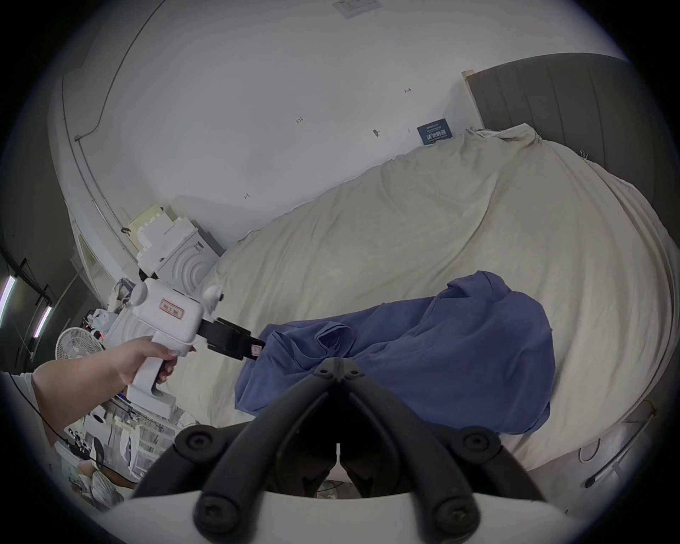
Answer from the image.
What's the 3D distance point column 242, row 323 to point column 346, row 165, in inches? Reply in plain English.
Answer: The vector from point column 242, row 323 to point column 346, row 165 has a length of 39.8 in.
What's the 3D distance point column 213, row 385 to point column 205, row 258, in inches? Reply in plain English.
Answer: The vector from point column 213, row 385 to point column 205, row 258 has a length of 56.6 in.
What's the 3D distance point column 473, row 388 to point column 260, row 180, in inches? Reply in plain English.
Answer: The vector from point column 473, row 388 to point column 260, row 180 has a length of 57.6 in.
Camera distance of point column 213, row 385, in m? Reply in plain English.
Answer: Along the camera's viewing axis, point column 213, row 385 is 0.364 m out.
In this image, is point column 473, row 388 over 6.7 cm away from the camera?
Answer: Yes
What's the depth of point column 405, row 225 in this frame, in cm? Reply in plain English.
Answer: Looking through the camera, point column 405, row 225 is about 42.3 cm away.
